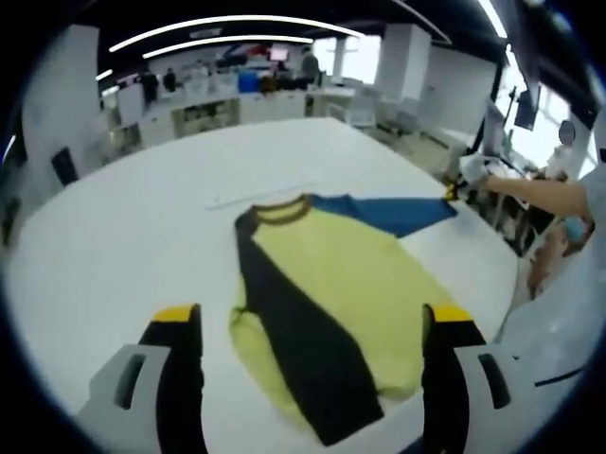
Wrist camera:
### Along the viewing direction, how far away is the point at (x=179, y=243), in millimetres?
335 millimetres.

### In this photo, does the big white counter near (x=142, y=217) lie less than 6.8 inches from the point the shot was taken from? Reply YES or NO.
NO.

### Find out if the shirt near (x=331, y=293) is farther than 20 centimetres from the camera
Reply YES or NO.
YES.

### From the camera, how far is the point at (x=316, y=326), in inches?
9.5 inches.

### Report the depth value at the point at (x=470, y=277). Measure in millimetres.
329 millimetres.

